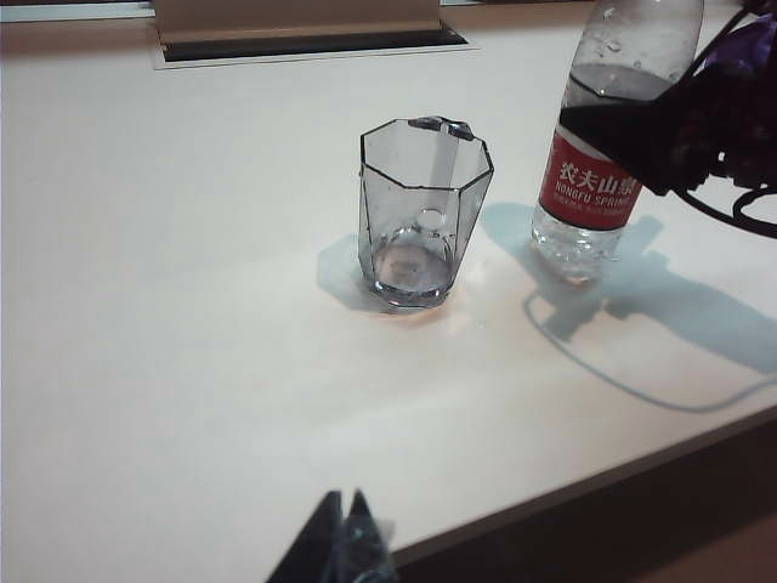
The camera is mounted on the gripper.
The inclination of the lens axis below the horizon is 45°.
